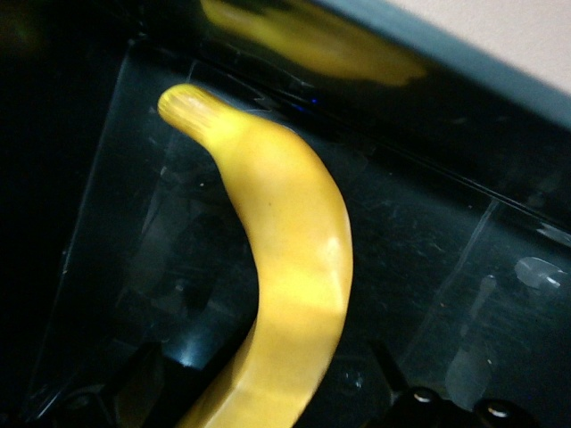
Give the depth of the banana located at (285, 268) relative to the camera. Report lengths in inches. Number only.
4.6
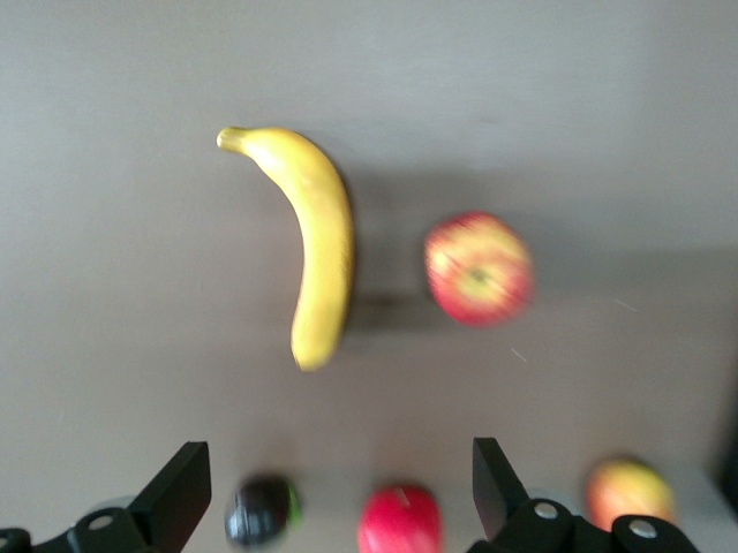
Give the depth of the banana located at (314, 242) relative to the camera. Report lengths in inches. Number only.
12.4
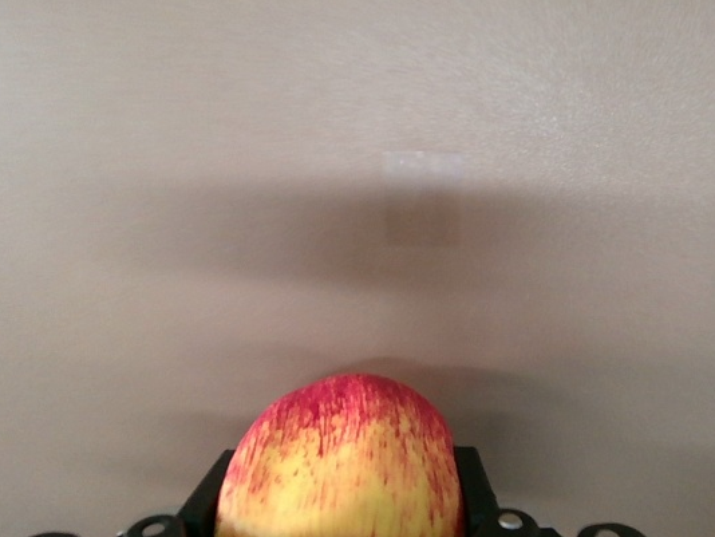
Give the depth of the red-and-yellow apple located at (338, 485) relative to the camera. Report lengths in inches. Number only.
4.6
